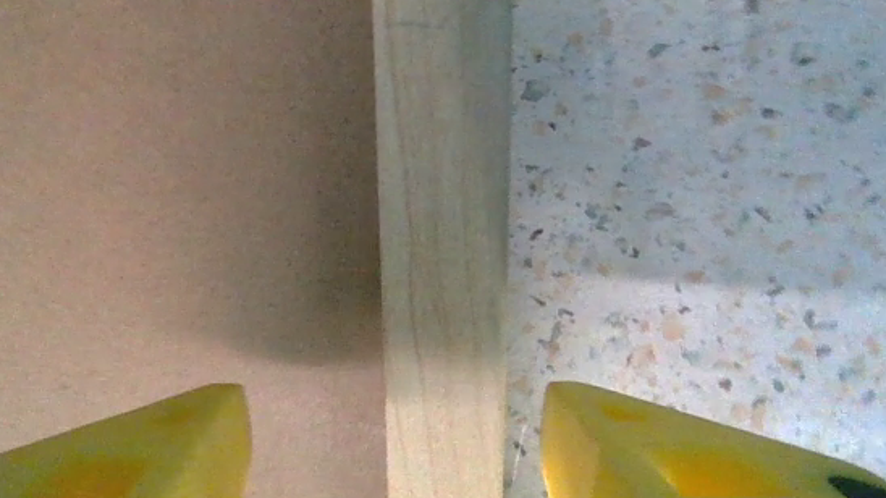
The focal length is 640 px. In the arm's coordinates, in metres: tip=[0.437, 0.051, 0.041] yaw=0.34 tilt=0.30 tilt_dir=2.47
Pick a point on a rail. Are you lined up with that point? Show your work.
Rail: pixel (442, 109)
Spot straight below the gripper: (403, 378)
Gap right in the image ≈ 0.006 m
Gap up in the image ≈ 0.044 m
Image right, in the arm's axes = (cos(yaw), sin(yaw)) = (cos(0.34), sin(0.34)) = (0.943, 0.333)
Image up, in the arm's axes = (-sin(yaw), cos(yaw)) = (-0.333, 0.943)
Move = gap right × image right + gap up × image up = 0.006 × (0.943, 0.333) + 0.044 × (-0.333, 0.943) = (-0.009, 0.043) m
Goal = tip + move = (0.437, 0.051) + (-0.009, 0.043) = (0.428, 0.094) m
Distance to move = √((-0.009)² + 0.043²) = 0.044 m
Lined up (within 0.02 m)? 0.044 ≥ 0.02, so no
